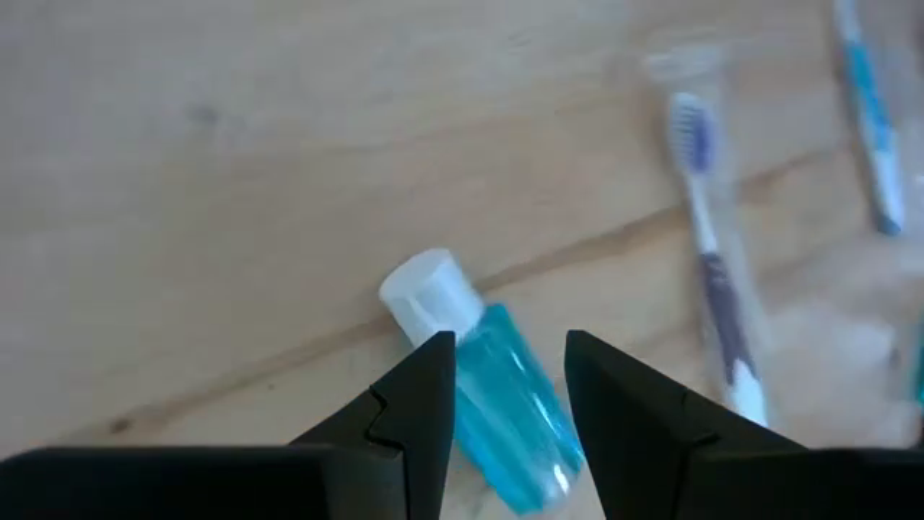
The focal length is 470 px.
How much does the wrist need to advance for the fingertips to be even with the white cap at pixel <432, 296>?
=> Along the tool axis, the white cap at pixel <432, 296> sits beyond the tool tip by 0.7 inches.
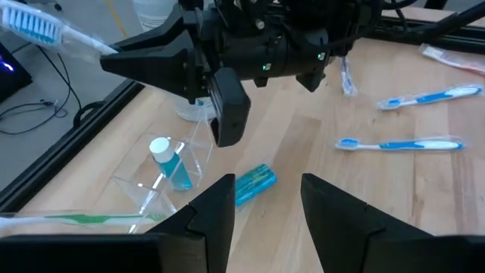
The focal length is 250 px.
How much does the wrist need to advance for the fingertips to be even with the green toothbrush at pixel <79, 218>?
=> Along the tool axis, the green toothbrush at pixel <79, 218> sits beyond the tool tip by 3.5 inches.
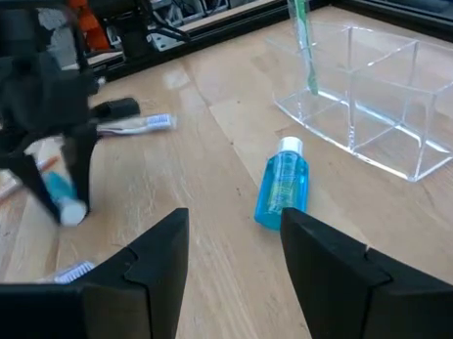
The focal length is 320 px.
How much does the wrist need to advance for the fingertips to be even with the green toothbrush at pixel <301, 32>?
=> Along the tool axis, the green toothbrush at pixel <301, 32> sits beyond the tool tip by 10.4 inches.
